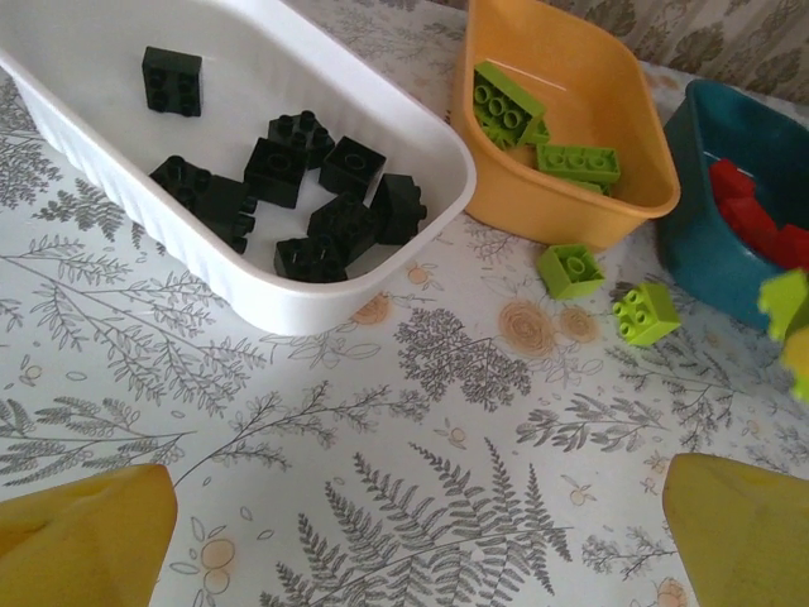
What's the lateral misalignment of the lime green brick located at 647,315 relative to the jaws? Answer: right: 15.1 cm
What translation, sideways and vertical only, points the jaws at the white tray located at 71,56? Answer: left: 19.9 cm, up: 7.8 cm
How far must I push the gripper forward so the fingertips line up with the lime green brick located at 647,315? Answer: about 21.2 cm
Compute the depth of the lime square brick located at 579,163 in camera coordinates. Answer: about 39.7 cm
